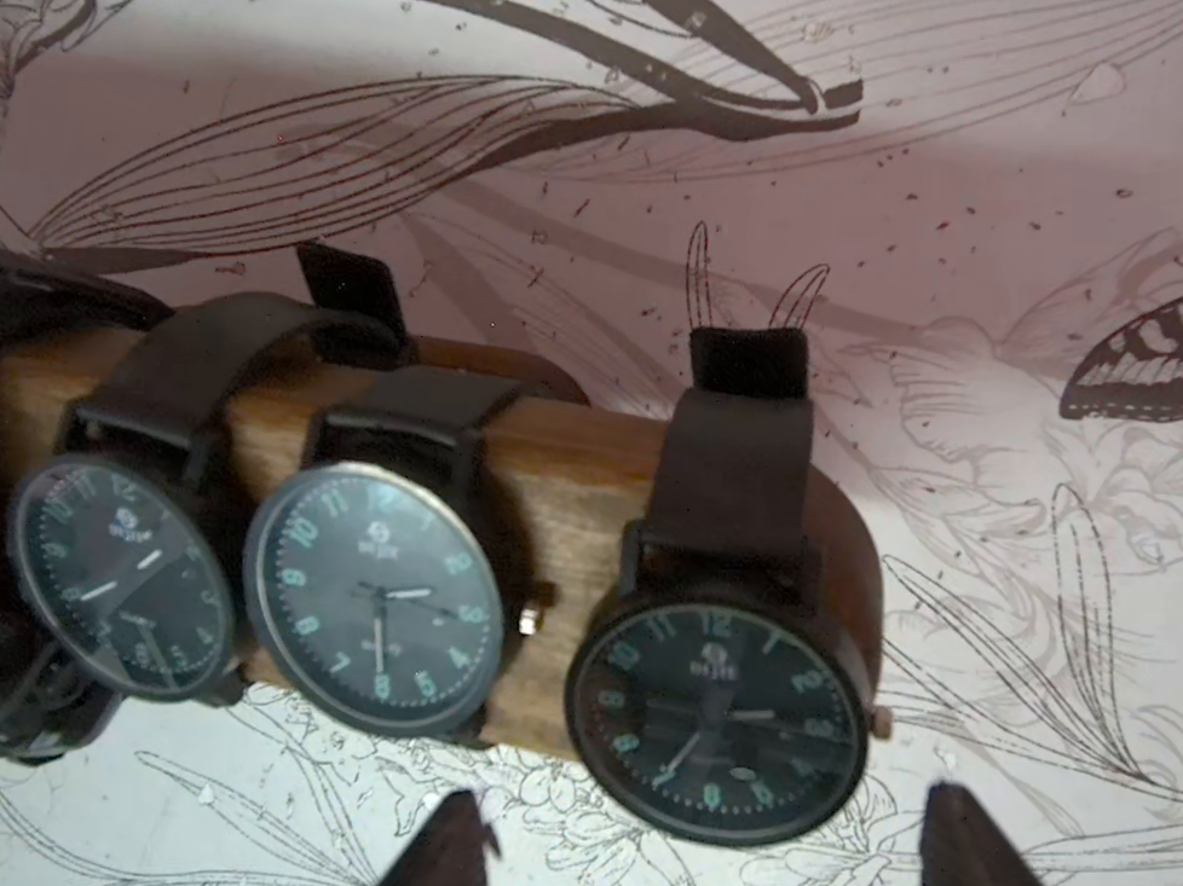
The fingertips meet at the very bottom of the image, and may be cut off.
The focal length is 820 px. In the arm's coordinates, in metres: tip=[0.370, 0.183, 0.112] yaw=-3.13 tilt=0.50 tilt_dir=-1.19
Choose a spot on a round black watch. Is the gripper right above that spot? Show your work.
Round black watch: pixel (388, 567)
Where the gripper would land: (726, 787)
Gap right in the picture ≈ -0.047 m
Gap up in the picture ≈ 0.026 m
Picture right, in the arm's axes = (cos(yaw), sin(yaw)) = (cos(-3.13), sin(-3.13)) = (-1.000, -0.012)
Picture up, in the arm's axes = (-sin(yaw), cos(yaw)) = (0.012, -1.000)
Move = gap right * picture right + gap up * picture up = -0.047 * (-1.000, -0.012) + 0.026 * (0.012, -1.000) = (0.047, -0.025) m
Goal = tip + move = (0.370, 0.183) + (0.047, -0.025) = (0.417, 0.158) m
Length of the move = sqrt(0.047^2 + (-0.025)^2) = 0.053 m
Lined up (within 0.02 m)? 0.053 >= 0.02, so no
